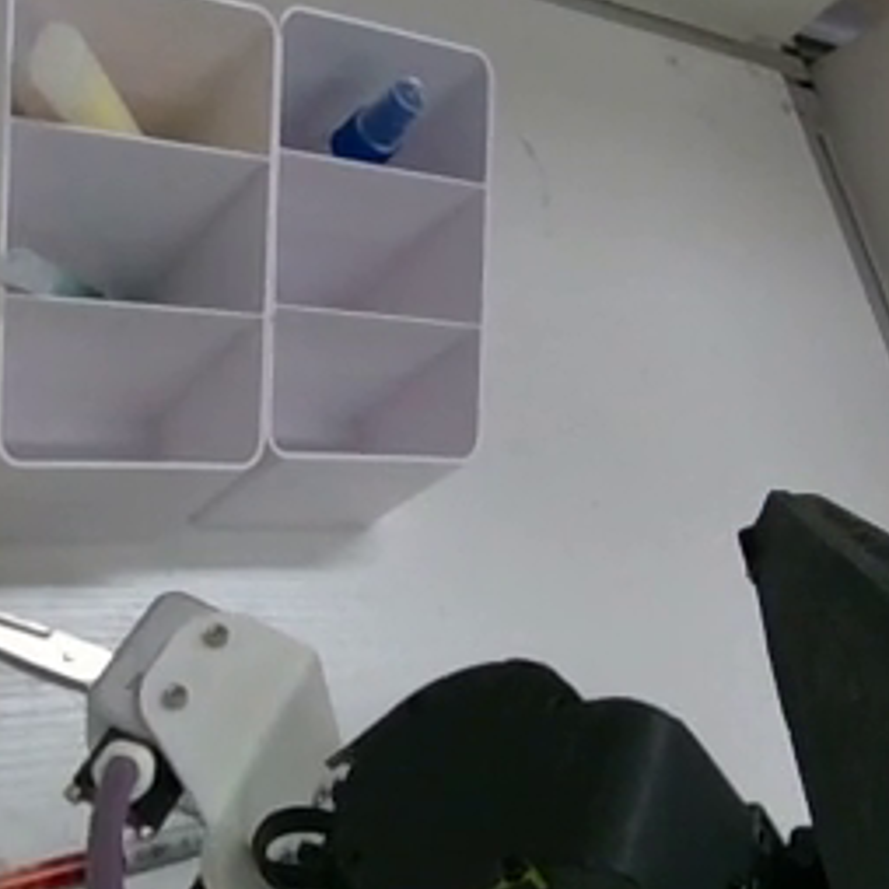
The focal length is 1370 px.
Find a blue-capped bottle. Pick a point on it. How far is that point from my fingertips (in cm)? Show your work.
Where the fingertips would meet: pixel (344, 522), depth ~ 14.9 cm
Blue-capped bottle: pixel (376, 127), depth ~ 51.0 cm
Ahead = object depth - fingertip depth = 51.0 - 14.9 = 36.1 cm
Right of the fingertips ~ -0.2 cm
Down from the fingertips ~ -10.7 cm
Total distance = sqrt(ahead**2 + right**2 + down**2) = sqrt(36.1**2 + (-0.2)**2 + (-10.7)**2) = 37.7 cm
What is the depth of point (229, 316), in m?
0.47
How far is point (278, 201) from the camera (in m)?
0.50
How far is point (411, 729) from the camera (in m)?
0.28
